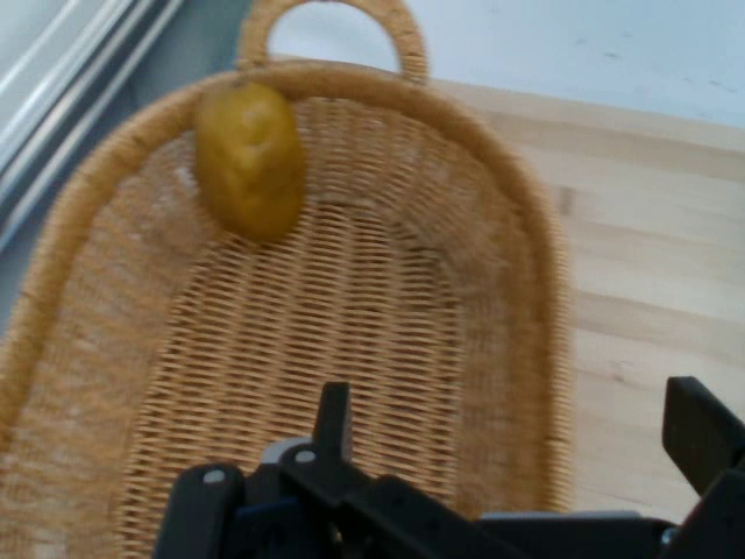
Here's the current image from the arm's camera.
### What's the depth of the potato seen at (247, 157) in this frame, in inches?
14.4 inches

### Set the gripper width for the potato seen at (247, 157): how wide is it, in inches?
2.4 inches

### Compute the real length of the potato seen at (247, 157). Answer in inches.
3.4 inches

